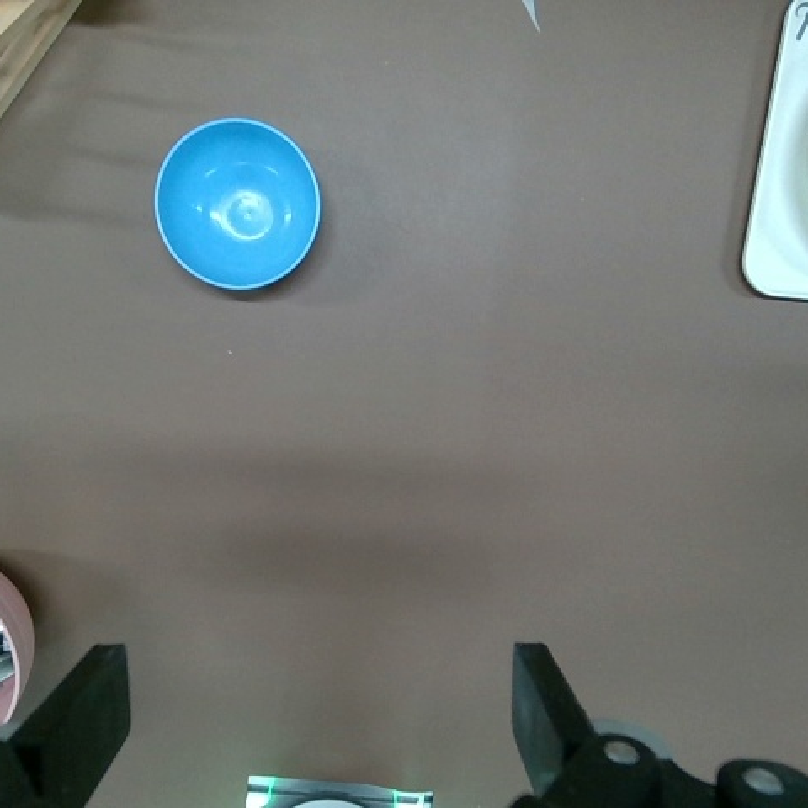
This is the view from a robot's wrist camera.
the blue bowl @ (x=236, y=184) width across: 133 mm
